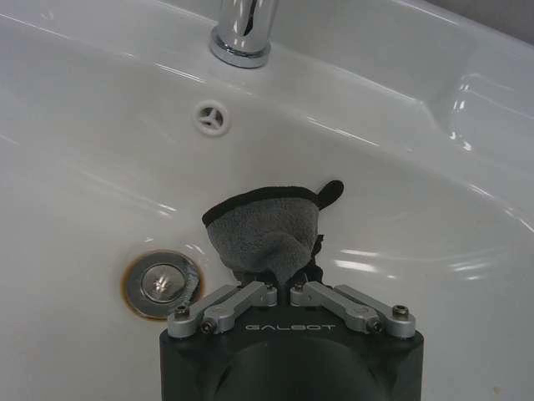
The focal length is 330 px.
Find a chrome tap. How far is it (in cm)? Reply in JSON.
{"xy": [244, 30], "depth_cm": 23.9}
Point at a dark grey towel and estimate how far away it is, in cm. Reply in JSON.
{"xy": [264, 232], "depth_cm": 19.2}
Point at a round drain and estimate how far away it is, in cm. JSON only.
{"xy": [161, 282], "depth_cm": 25.5}
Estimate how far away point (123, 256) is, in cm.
25.6
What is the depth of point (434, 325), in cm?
26.2
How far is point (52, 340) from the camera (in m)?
0.217
